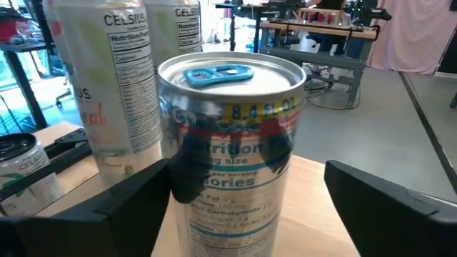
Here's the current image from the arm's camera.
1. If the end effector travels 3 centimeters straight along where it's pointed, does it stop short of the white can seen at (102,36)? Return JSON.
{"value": true}
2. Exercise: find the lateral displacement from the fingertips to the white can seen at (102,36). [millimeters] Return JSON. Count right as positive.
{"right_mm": -85}
